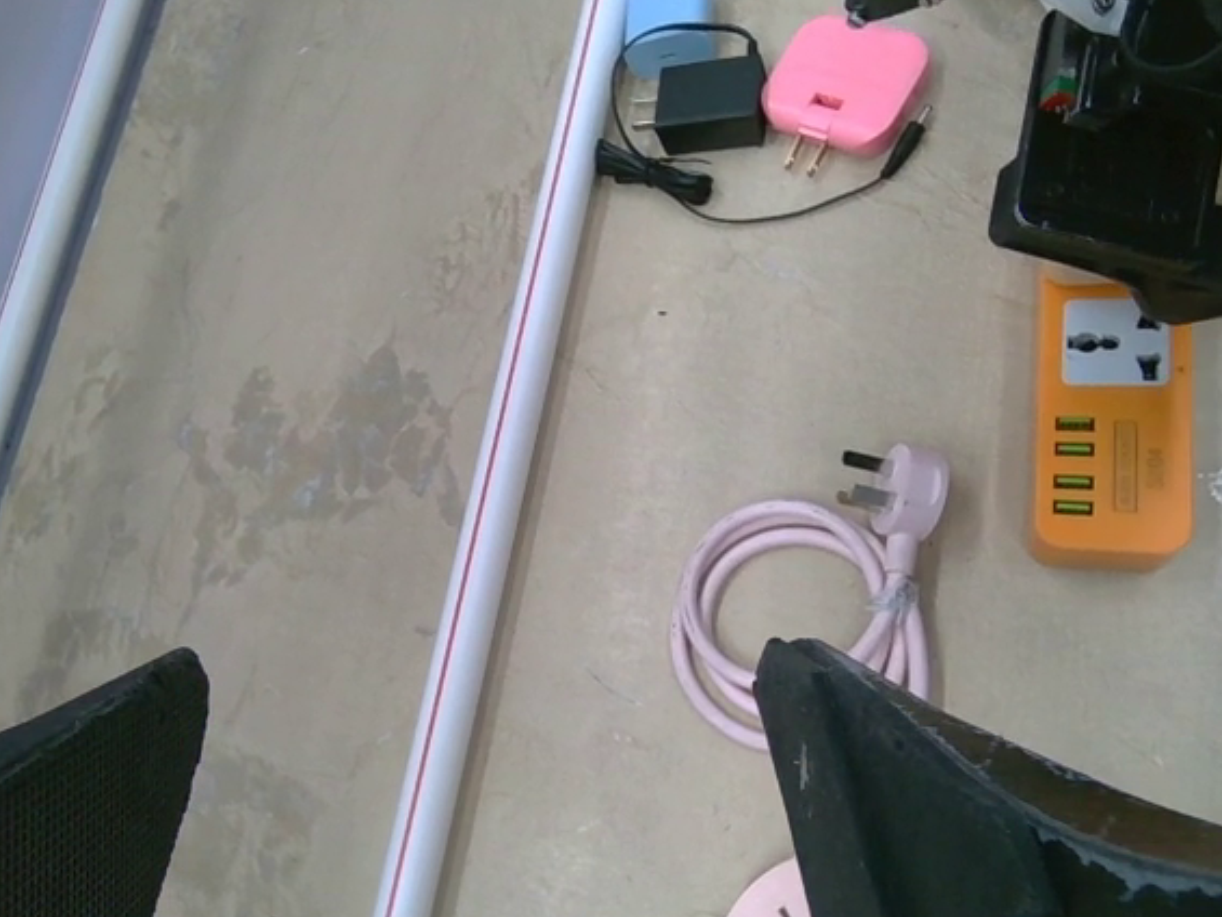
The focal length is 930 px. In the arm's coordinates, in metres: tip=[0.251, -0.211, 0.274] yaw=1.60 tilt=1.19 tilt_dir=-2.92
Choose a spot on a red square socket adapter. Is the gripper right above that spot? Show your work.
Red square socket adapter: pixel (848, 72)
Where the gripper would land: (794, 739)
Error right in the image ≈ 0.051 m
Error up in the image ≈ 0.294 m
Image right, in the arm's axes = (cos(yaw), sin(yaw)) = (cos(1.60), sin(1.60)) = (-0.029, 1.000)
Image up, in the arm's axes = (-sin(yaw), cos(yaw)) = (-1.000, -0.029)
Move = error right * image right + error up * image up = 0.051 * (-0.029, 1.000) + 0.294 * (-1.000, -0.029) = (-0.295, 0.042) m
Goal = tip + move = (0.251, -0.211) + (-0.295, 0.042) = (-0.044, -0.169) m
Length of the move = sqrt((-0.295)^2 + 0.042^2) = 0.298 m
Lined up (within 0.02 m)? 0.298 >= 0.02, so no
